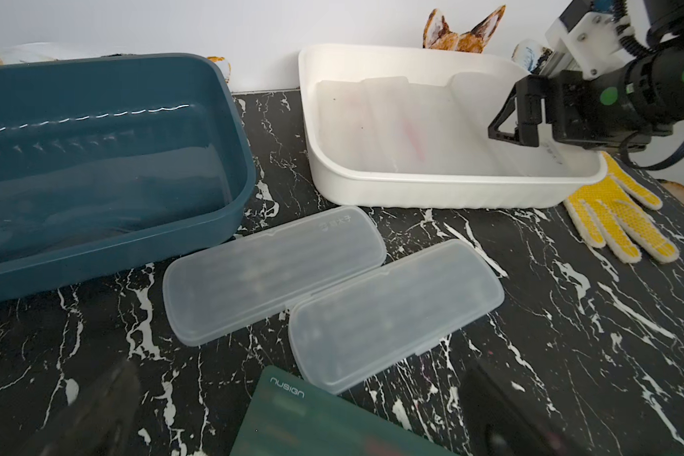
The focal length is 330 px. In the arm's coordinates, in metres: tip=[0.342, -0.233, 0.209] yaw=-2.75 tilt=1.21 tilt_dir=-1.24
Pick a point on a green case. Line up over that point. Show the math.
Green case: at (311, 444)
Spot straight below the gripper: (265, 455)
Offset right in the image ≈ 0.031 m
Offset up in the image ≈ 0.005 m
Image right, in the arm's axes = (cos(yaw), sin(yaw)) = (cos(-2.75), sin(-2.75)) = (-0.924, -0.382)
Image up, in the arm's axes = (-sin(yaw), cos(yaw)) = (0.382, -0.924)
Move = offset right × image right + offset up × image up = 0.031 × (-0.924, -0.382) + 0.005 × (0.382, -0.924) = (-0.027, -0.016) m
New position = tip + move = (0.342, -0.233) + (-0.027, -0.016) = (0.315, -0.249) m
Length of the move = √((-0.027)² + (-0.016)²) = 0.031 m
Lined up before moving (within 0.02 m)? 0.031 ≥ 0.02, so no
